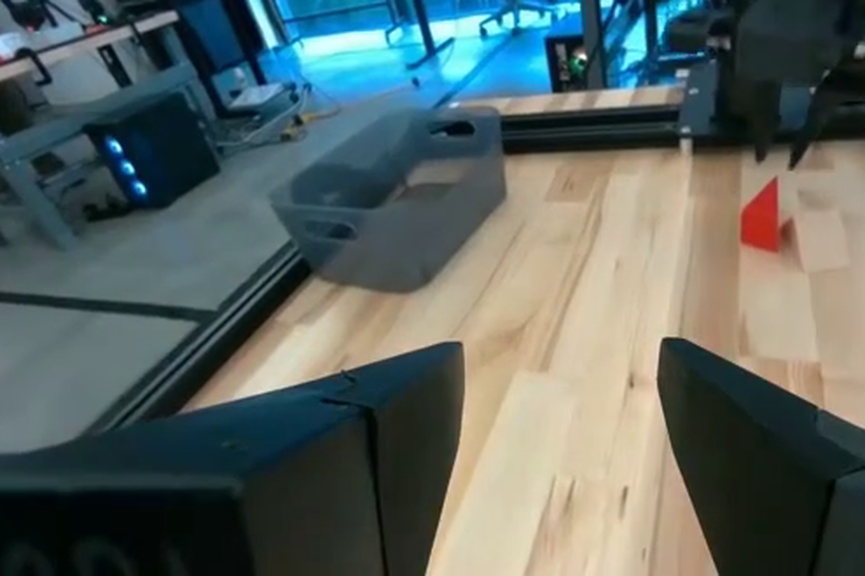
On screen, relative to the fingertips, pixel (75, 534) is lower.
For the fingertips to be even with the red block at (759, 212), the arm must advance 304 mm.
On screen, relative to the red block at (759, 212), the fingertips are lower.
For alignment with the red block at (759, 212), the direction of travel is right.
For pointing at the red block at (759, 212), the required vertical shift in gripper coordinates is down.
